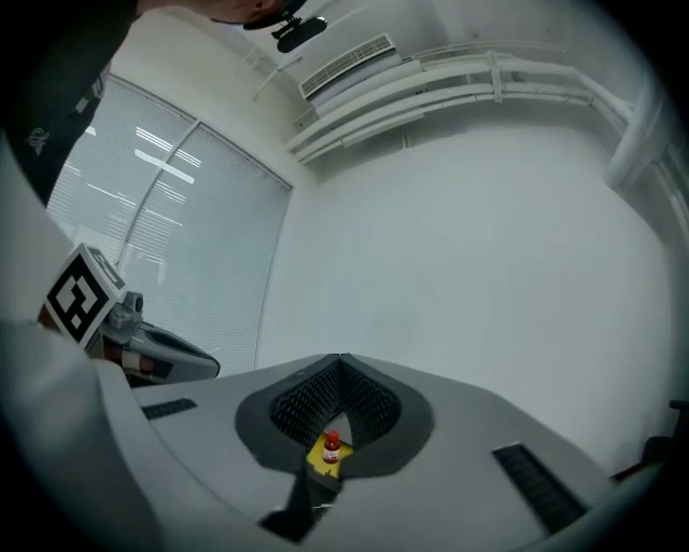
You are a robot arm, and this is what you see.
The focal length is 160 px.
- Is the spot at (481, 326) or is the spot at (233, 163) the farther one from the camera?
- That would be the spot at (233, 163).
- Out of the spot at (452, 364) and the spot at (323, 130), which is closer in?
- The spot at (452, 364) is closest.
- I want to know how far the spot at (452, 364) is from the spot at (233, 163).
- It's about 206 centimeters.
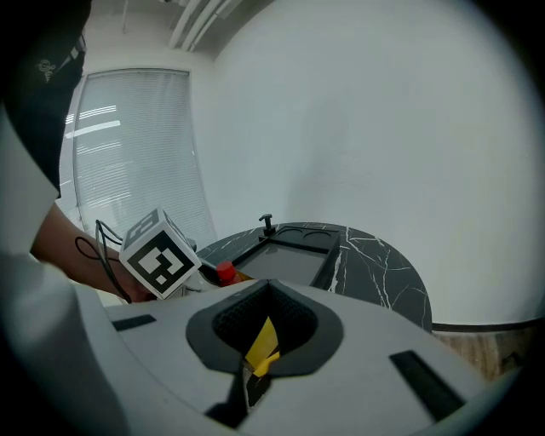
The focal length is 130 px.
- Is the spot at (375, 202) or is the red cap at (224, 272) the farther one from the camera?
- That would be the spot at (375, 202).
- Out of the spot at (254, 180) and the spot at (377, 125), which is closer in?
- The spot at (377, 125) is closest.
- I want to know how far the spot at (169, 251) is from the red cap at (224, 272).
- It's about 11 centimeters.
